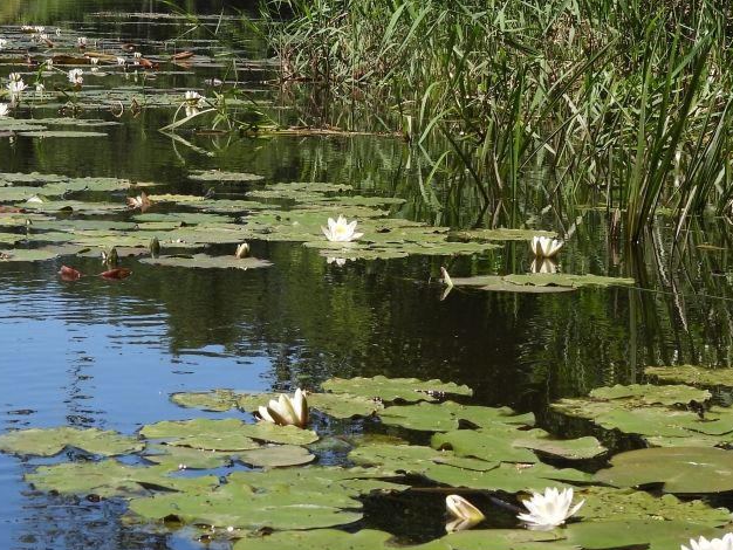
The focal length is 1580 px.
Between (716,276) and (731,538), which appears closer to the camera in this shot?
(731,538)

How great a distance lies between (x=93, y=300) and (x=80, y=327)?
0.30 m

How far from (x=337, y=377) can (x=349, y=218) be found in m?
2.07

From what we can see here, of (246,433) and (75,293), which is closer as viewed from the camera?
(246,433)

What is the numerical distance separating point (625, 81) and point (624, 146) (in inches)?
12.3

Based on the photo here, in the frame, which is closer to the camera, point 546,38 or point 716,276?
point 716,276

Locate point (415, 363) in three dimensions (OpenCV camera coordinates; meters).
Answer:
(0.10, 0.19, 3.37)

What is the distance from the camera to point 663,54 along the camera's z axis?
17.0 ft

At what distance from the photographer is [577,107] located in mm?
5460

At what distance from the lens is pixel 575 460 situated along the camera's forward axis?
8.72ft

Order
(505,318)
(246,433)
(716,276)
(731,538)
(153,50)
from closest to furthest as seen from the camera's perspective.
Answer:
(731,538)
(246,433)
(505,318)
(716,276)
(153,50)

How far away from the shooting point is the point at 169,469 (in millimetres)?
2505

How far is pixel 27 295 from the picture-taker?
3.94 metres

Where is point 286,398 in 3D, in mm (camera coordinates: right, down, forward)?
(-139, 214, 2736)

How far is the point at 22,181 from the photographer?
5637mm

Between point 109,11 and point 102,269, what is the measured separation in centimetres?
1641

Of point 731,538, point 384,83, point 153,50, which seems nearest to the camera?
point 731,538

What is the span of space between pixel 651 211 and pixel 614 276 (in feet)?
2.31

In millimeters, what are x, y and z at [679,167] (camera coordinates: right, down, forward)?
(1036, -354, 5337)

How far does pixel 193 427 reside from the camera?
2717 millimetres

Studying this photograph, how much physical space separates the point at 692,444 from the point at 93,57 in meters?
9.14

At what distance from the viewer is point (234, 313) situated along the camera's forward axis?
151 inches

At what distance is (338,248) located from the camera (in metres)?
4.65
